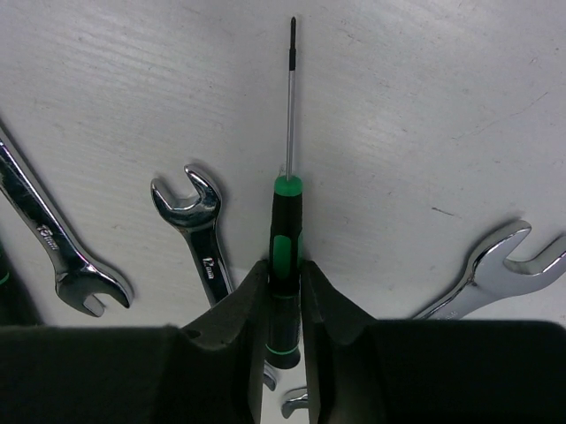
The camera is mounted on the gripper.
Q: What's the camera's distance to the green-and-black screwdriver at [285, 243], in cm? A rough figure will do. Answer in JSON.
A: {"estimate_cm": 13}
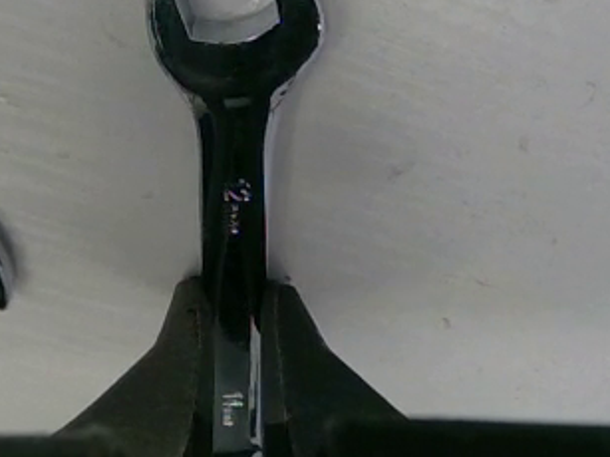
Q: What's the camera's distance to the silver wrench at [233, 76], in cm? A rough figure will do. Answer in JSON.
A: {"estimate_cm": 11}
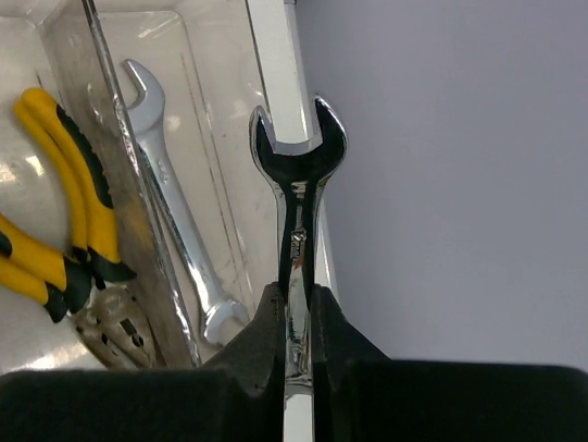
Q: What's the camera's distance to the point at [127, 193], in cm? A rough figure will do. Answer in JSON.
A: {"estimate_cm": 20}
